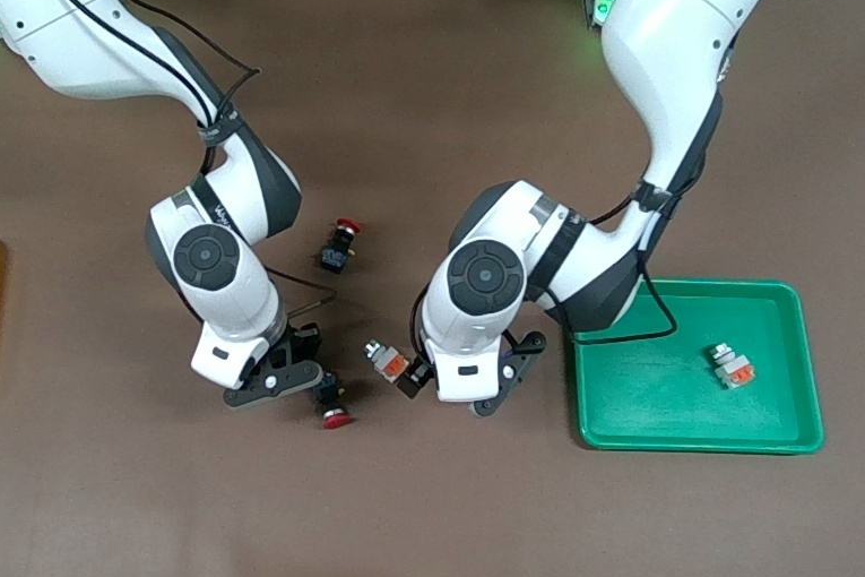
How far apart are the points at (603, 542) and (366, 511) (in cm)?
32.0
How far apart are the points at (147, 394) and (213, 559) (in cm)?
25.3
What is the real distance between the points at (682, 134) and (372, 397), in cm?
56.5
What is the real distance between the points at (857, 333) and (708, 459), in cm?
31.4
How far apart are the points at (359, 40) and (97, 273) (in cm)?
59.0
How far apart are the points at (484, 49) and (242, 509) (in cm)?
85.2
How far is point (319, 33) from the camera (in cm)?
127.7
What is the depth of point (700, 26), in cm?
63.3
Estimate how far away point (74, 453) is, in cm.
104.6
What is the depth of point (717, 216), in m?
1.16
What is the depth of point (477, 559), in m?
0.99
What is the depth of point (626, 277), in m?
0.69
